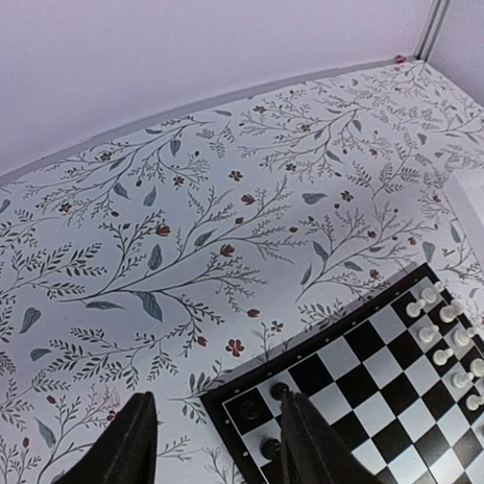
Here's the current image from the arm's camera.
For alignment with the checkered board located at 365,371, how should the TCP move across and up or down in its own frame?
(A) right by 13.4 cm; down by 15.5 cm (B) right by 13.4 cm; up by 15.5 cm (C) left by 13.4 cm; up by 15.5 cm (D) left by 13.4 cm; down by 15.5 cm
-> A
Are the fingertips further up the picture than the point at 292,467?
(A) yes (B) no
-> A
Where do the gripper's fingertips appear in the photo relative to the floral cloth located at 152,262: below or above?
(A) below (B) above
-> A
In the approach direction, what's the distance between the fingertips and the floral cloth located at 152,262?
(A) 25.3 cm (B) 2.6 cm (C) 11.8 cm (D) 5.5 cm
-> A
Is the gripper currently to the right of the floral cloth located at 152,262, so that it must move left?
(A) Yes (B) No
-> A
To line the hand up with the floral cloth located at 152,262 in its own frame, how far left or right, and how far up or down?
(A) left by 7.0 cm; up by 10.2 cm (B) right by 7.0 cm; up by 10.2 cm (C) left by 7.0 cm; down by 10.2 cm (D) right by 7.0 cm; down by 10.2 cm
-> C
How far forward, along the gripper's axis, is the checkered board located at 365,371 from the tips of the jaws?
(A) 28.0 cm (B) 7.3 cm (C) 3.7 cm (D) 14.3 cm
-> D
